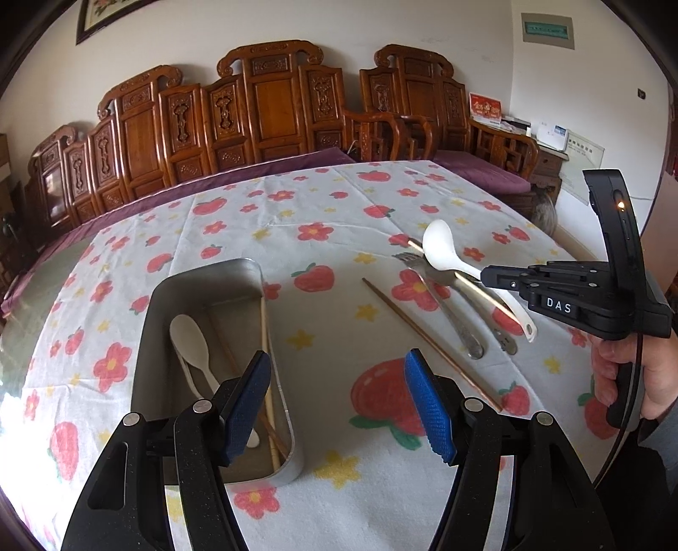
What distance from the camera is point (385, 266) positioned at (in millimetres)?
324

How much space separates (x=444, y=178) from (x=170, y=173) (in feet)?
3.896

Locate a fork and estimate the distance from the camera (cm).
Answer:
(409, 258), 33.5 cm

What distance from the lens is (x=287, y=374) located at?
21.8cm

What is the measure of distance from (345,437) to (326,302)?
5.70 inches

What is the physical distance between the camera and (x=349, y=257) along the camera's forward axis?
33.9cm

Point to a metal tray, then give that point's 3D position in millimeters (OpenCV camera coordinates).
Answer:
(212,275), at (-133, -14, 253)

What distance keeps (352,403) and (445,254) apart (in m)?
0.165

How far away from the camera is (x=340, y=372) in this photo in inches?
8.63

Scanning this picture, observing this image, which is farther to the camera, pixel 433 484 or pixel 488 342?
pixel 488 342

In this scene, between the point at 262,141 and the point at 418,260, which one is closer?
the point at 418,260

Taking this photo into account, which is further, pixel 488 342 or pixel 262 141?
pixel 262 141

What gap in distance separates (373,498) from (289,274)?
0.256 meters

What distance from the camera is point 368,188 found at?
1.676 feet

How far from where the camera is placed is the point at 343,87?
102.0 cm

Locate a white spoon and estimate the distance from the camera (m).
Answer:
(191, 339), 0.223 m

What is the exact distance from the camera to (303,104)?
101.8 cm

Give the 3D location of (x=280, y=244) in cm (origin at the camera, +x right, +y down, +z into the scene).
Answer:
(-8.4, -6.3, 36.5)

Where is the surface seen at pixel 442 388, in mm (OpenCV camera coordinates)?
(36, 35, 80)

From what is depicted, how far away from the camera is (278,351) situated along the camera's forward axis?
0.236 meters
